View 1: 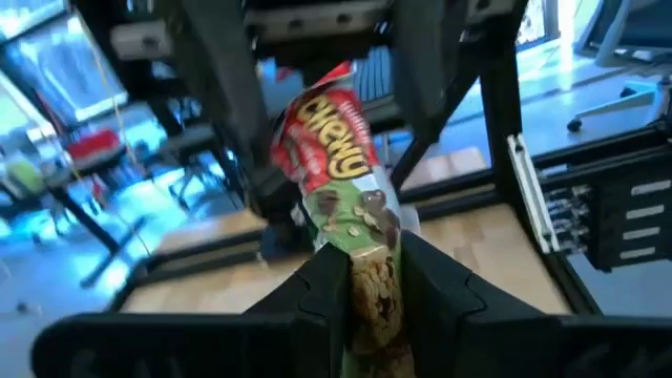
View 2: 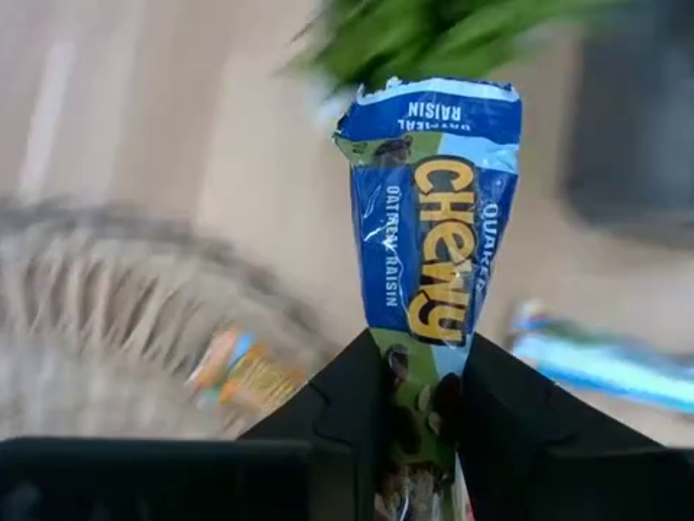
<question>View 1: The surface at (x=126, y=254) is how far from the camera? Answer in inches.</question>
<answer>106.7 in</answer>
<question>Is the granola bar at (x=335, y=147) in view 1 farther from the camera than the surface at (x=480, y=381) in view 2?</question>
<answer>yes</answer>
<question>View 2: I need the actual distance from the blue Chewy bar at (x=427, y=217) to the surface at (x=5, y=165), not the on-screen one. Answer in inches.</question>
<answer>10.1 in</answer>
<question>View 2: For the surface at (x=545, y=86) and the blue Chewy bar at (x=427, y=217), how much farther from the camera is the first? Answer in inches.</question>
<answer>7.8 in</answer>
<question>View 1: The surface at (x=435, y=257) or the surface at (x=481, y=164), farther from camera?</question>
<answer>the surface at (x=481, y=164)</answer>
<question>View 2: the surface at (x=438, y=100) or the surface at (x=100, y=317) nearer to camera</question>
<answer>the surface at (x=438, y=100)</answer>
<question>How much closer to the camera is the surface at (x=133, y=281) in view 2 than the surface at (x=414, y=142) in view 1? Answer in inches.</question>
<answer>8.7 in</answer>
